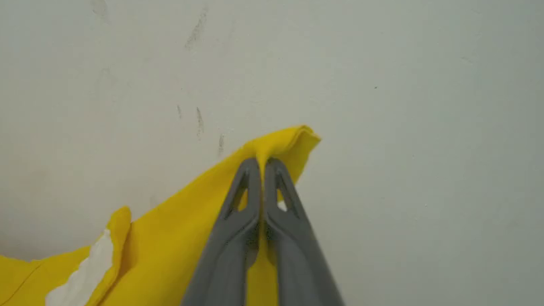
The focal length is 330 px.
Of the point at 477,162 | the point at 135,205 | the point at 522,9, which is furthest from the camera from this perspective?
the point at 135,205

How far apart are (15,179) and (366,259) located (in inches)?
10.18

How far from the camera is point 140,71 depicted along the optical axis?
0.648 ft

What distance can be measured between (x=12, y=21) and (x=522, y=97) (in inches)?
12.00

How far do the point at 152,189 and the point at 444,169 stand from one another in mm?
190

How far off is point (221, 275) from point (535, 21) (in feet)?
0.661

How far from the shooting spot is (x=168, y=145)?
0.706 feet

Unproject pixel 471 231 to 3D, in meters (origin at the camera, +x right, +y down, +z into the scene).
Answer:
(0.128, 0.051, 0.218)

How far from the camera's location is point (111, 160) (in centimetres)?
22.4

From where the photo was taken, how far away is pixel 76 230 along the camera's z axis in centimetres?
25.1

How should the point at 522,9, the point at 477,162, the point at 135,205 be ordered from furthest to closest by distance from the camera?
the point at 135,205 → the point at 477,162 → the point at 522,9

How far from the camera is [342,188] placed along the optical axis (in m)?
0.215

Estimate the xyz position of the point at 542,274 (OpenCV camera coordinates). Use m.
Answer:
(0.181, 0.081, 0.226)

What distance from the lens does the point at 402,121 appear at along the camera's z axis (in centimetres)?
19.4

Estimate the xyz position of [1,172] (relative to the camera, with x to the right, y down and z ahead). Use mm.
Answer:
(-198, 15, 237)

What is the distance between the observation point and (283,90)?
194mm

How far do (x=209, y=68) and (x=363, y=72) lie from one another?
8.9 centimetres

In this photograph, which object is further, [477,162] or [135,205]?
[135,205]

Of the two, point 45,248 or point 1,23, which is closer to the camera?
point 1,23

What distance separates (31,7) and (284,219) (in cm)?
21.1

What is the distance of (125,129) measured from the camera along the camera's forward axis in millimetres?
214

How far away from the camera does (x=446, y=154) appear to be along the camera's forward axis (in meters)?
0.199
